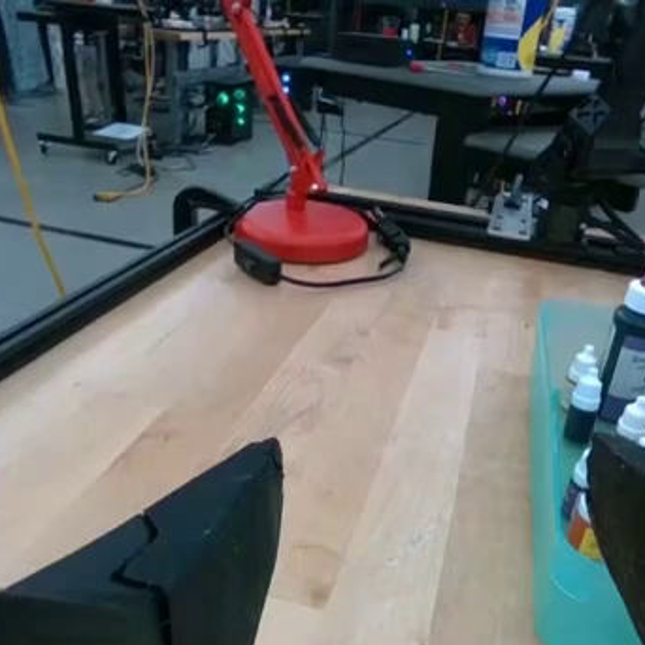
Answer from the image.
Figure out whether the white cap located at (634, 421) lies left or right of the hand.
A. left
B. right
B. right
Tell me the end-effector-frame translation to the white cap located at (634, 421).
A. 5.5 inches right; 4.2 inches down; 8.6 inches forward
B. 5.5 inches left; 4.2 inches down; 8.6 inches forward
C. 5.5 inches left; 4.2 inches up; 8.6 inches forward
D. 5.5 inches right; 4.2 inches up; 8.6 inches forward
A. 5.5 inches right; 4.2 inches down; 8.6 inches forward
